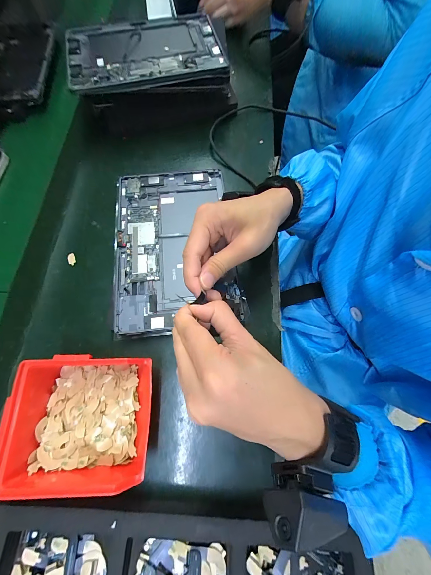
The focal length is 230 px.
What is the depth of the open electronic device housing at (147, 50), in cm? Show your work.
Endpoints: (66, 61), (223, 49)
True span ≈ 27.3 cm
Apparent span = √((223 − 66)² + (61 − 49)²) = 157 px
Depth = focal length × true span ÷ apparent span = 230 × 27.3 ÷ 157 = 40.0 cm
